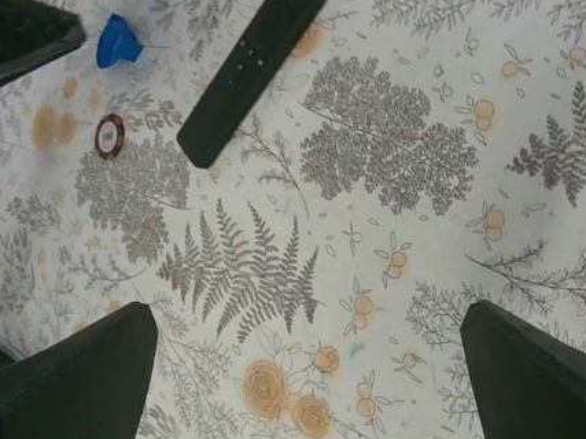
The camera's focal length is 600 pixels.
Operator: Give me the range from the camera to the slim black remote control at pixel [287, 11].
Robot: The depth at the slim black remote control is 388 mm.
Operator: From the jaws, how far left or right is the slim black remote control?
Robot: In the left-right direction, the slim black remote control is displaced from the claw by 15 mm left.
